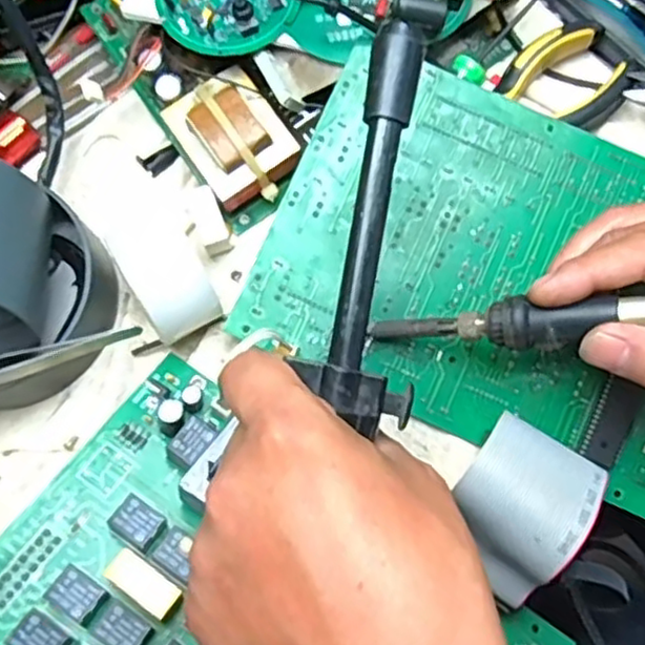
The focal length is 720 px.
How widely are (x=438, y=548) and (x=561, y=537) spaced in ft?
0.300

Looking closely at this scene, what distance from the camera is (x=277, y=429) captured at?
0.711 ft

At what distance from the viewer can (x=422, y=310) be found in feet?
1.111

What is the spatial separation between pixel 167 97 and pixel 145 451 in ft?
0.575

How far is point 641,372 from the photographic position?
272 millimetres

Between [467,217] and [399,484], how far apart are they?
0.165 m

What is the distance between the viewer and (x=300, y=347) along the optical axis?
0.340 meters

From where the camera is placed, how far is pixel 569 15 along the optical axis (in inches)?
15.14

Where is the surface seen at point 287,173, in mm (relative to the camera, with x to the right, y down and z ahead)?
(-18, -75, 364)

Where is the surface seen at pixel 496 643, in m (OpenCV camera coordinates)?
(0.048, 0.088, 0.199)

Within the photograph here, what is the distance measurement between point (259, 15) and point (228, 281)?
0.133m

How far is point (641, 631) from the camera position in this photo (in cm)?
45.4

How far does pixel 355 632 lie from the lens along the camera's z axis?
0.196 m

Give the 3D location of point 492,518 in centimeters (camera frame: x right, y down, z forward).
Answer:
(6.8, 7.8, 28.6)

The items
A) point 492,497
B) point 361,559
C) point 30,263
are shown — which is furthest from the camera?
point 30,263

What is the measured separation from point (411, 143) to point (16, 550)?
0.821 feet

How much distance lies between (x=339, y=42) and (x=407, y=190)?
8.3 centimetres

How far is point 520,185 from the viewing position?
1.121ft

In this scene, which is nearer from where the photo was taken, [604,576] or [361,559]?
[361,559]

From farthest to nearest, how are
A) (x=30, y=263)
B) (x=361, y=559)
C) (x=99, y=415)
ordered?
(x=99, y=415)
(x=30, y=263)
(x=361, y=559)

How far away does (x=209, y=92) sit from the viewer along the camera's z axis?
35.7 cm

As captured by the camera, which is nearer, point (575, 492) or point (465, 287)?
point (575, 492)

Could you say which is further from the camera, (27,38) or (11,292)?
(27,38)
